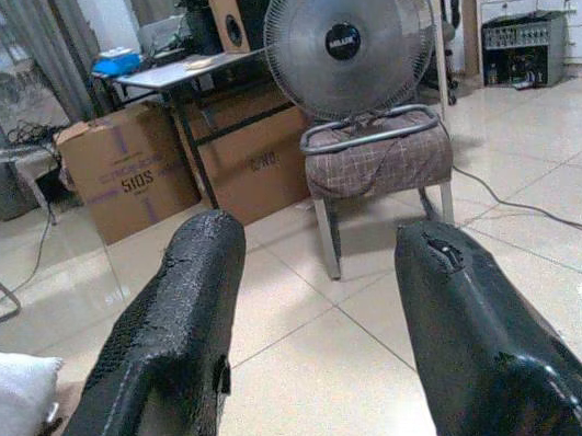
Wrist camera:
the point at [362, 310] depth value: 1.29 m
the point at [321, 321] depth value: 1.29 m
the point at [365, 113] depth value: 1.42 m
